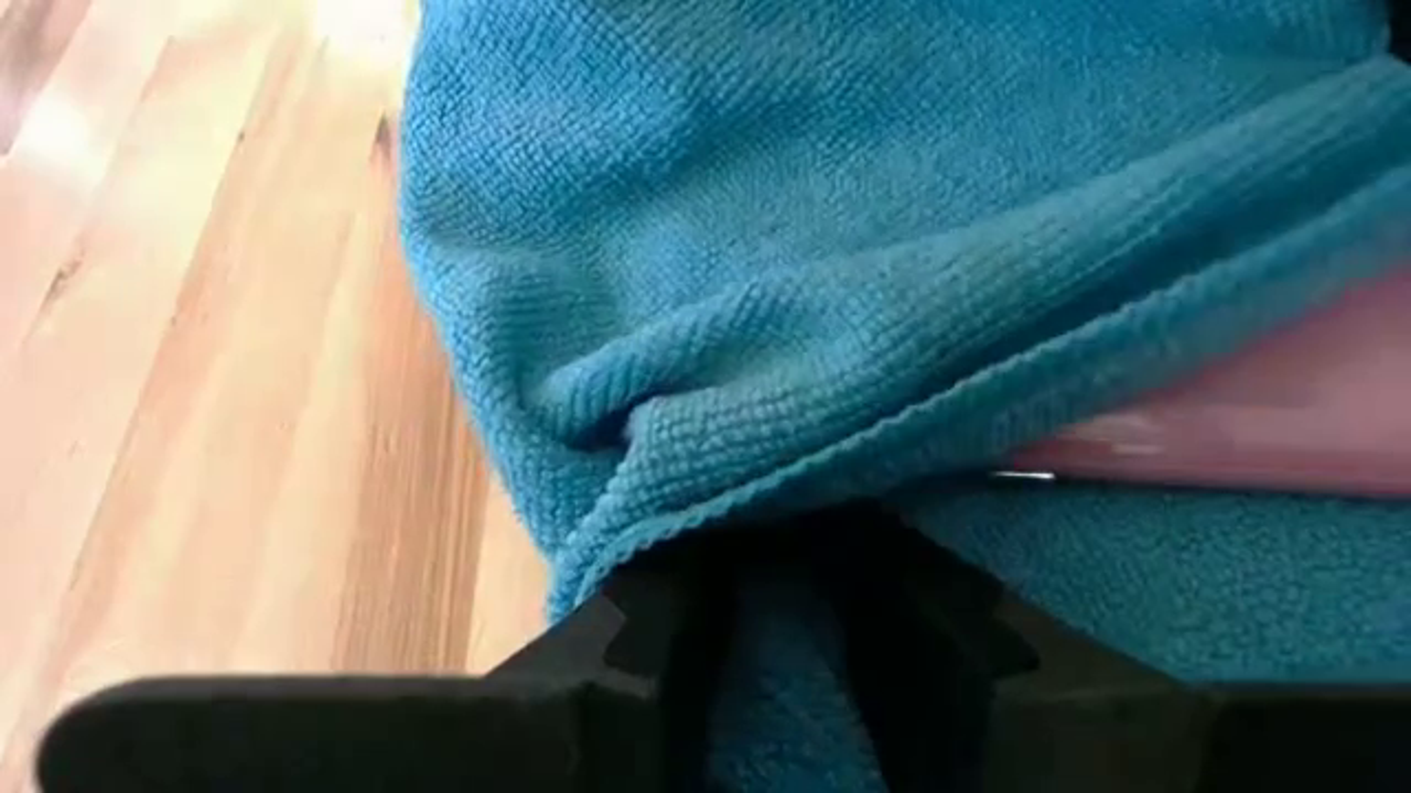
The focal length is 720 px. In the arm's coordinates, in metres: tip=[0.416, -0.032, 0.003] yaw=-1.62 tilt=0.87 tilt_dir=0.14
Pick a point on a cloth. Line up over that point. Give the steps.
Cloth: pixel (777, 624)
Where the gripper would land: (777, 527)
Offset right in the picture ≈ 0.000 m
Offset up in the picture ≈ -0.016 m
Picture right, in the arm's axes = (cos(yaw), sin(yaw)) = (cos(-1.62), sin(-1.62)) = (-0.049, -0.999)
Picture up, in the arm's axes = (-sin(yaw), cos(yaw)) = (0.999, -0.049)
Move = offset right × picture right + offset up × picture up = 0.000 × (-0.049, -0.999) + (-0.016) × (0.999, -0.049) = (-0.016, 0.001) m
Goal = tip + move = (0.416, -0.032) + (-0.016, 0.001) = (0.400, -0.031) m
Length of the move = √((-0.016)² + 0.001²) = 0.016 m
Already lined up (within 0.02 m)? 0.016 < 0.02, so yes
